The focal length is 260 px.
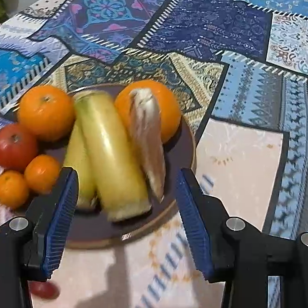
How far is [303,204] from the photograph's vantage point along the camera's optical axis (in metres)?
0.21

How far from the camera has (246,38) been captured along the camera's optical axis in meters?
0.37

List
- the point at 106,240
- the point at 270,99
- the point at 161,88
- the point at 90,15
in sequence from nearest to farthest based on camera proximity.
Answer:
the point at 106,240, the point at 161,88, the point at 270,99, the point at 90,15

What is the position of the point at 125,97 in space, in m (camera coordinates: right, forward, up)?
(-0.026, 0.232, 0.051)

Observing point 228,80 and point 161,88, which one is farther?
point 228,80

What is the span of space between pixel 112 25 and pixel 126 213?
36.1cm

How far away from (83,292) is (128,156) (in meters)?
0.12

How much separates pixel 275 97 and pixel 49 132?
0.28 meters

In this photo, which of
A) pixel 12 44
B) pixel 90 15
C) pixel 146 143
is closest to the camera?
pixel 146 143

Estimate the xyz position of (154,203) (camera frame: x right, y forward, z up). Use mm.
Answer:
(0, 213, -42)

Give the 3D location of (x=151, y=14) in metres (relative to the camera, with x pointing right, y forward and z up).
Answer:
(0.001, 0.433, 0.259)

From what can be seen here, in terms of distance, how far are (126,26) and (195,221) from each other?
0.42 meters

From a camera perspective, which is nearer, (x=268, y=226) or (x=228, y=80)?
(x=268, y=226)

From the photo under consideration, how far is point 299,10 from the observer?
0.38 metres

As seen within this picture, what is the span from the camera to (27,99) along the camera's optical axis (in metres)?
0.24

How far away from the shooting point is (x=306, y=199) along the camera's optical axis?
0.21 m

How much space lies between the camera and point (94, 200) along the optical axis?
20.7 centimetres

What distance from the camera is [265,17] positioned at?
38.9 centimetres

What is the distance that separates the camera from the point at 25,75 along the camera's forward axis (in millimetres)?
323

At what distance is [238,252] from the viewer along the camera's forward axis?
7.1 centimetres

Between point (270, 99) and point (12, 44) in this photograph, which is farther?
point (12, 44)

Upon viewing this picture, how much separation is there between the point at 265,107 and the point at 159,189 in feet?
0.59

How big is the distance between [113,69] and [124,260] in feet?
0.88
